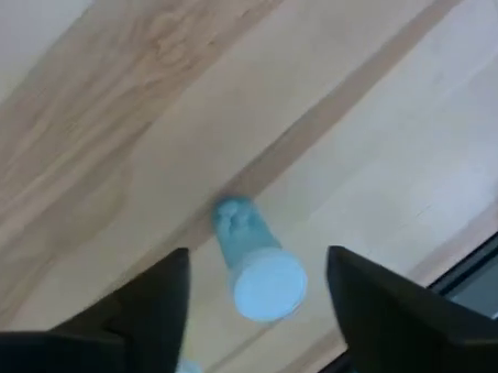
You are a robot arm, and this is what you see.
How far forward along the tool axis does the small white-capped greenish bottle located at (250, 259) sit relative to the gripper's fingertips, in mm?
11 mm
